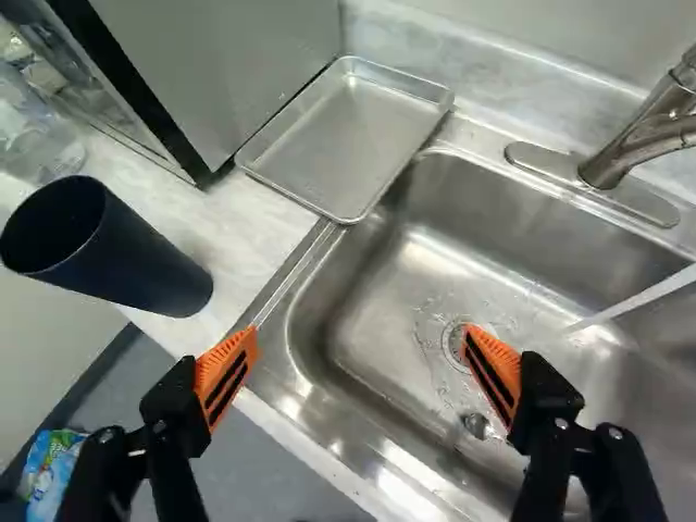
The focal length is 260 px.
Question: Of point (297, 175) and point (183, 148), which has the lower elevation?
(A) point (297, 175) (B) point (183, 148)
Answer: (A) point (297, 175)

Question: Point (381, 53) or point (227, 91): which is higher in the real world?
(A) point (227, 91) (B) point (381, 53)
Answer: (A) point (227, 91)

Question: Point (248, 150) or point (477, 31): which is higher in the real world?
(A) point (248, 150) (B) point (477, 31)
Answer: (B) point (477, 31)

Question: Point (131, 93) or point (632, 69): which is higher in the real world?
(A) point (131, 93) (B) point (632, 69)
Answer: (A) point (131, 93)

